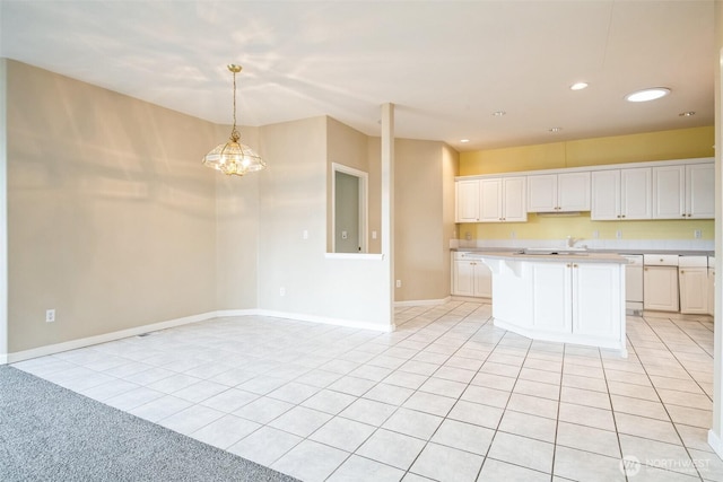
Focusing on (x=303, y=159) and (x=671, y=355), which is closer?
(x=671, y=355)

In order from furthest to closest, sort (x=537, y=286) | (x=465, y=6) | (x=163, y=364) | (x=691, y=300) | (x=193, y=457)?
(x=691, y=300), (x=537, y=286), (x=163, y=364), (x=465, y=6), (x=193, y=457)

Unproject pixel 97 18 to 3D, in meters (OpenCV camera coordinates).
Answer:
(-1.96, -1.66, 2.75)

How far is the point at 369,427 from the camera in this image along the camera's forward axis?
2.25 m

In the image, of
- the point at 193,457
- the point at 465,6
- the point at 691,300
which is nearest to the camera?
the point at 193,457

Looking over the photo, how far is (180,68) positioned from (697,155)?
7.08 meters

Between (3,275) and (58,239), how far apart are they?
1.71 feet

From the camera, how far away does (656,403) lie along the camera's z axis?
2.55 metres

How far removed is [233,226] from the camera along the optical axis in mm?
5355

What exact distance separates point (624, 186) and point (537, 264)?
9.42 feet

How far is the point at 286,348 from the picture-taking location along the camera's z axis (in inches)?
151

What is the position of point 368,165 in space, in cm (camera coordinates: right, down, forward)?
(12, -124, 604)

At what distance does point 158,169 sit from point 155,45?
1841 mm

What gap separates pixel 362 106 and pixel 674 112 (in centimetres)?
410

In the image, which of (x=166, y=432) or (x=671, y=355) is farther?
(x=671, y=355)

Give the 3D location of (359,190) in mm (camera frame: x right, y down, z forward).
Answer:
(-27, -823, 5988)

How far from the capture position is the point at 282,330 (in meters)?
4.57

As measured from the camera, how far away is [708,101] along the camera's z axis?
175 inches

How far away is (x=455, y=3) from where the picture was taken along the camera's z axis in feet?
8.46

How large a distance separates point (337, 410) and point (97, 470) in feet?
4.29

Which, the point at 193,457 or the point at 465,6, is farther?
the point at 465,6

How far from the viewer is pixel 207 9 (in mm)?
2631

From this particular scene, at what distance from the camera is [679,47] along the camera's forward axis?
10.4ft
